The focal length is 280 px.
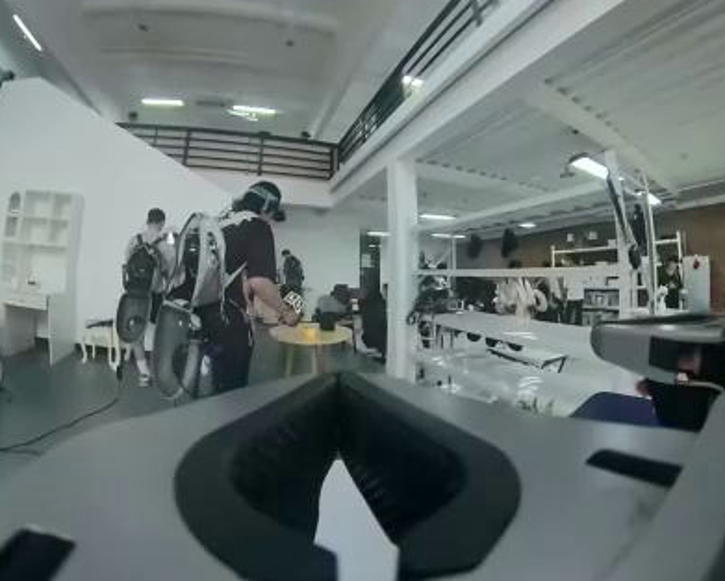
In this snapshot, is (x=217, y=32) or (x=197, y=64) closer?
(x=217, y=32)

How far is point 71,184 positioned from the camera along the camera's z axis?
87.17 inches

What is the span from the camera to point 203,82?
491.7cm

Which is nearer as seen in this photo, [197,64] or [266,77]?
[197,64]

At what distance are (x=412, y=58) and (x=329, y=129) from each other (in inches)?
180.58

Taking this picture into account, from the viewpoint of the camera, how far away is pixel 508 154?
323.0 cm

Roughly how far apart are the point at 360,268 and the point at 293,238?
1.645 metres

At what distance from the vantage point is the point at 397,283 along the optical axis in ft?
9.784

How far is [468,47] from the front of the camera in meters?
1.551

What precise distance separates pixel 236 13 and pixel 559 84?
5397 millimetres

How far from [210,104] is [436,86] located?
6.784m

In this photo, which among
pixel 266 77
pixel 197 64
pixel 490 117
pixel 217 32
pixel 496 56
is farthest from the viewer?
pixel 266 77

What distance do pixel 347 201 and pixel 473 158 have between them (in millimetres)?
2500

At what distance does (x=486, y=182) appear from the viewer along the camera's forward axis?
4034mm

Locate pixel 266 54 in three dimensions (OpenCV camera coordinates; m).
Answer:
(-2.011, -4.998, 4.472)

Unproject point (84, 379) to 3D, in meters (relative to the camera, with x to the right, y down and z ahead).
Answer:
(-2.649, 1.032, 2.028)

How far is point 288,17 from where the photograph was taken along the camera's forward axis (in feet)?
11.844

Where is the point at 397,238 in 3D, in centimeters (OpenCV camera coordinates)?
(37.9, -54.4, 295.2)

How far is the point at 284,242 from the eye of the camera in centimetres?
550.7

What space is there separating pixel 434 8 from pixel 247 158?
13.593ft

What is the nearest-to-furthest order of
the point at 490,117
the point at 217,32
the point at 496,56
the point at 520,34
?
the point at 520,34 < the point at 496,56 < the point at 490,117 < the point at 217,32

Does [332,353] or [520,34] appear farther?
[332,353]

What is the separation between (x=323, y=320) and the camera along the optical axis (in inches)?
83.62
